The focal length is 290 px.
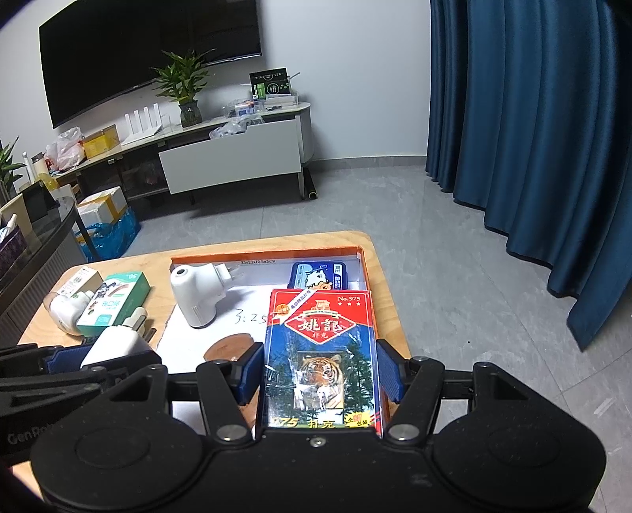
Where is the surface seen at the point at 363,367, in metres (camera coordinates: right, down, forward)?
(0.019, 0.039, 0.123)

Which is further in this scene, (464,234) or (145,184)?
(145,184)

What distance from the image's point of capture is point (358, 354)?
127 millimetres

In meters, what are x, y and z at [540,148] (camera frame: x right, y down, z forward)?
(0.713, -0.418, 0.680)

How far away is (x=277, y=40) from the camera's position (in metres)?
1.116

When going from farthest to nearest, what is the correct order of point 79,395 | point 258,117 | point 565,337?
point 258,117 > point 565,337 > point 79,395

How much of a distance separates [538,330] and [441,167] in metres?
0.990

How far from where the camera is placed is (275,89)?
48.45 inches

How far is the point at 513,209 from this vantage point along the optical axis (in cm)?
95.7

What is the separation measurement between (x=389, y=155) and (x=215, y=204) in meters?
1.021

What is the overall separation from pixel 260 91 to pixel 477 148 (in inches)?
41.90

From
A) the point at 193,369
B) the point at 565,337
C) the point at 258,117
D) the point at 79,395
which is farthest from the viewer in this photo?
the point at 258,117

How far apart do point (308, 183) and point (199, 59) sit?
86.0 centimetres

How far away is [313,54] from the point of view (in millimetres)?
1183

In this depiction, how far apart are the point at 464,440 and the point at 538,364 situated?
2.610 feet

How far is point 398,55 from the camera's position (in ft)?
3.876

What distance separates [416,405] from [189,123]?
4.828 ft

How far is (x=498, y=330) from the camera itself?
2.296 ft

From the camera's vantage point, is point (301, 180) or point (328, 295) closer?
point (328, 295)

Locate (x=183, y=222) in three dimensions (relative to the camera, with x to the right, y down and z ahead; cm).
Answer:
(-66.2, -26.6, 130.8)

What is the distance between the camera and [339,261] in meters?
0.310

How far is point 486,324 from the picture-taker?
28.37 inches
